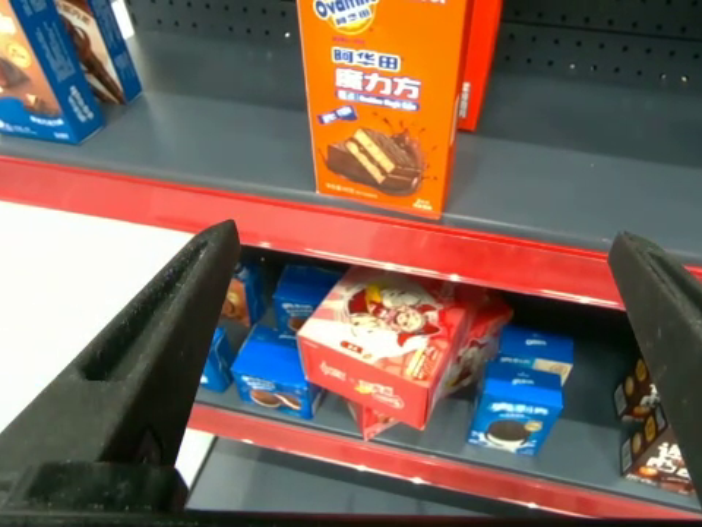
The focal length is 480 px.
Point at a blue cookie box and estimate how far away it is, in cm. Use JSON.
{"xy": [521, 397], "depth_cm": 58.7}
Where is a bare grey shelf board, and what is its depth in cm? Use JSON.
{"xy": [595, 160], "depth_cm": 43.0}
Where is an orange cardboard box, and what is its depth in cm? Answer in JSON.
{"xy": [380, 44], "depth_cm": 27.6}
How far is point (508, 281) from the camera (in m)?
0.36
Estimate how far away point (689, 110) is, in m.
0.51
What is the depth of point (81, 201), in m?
0.43
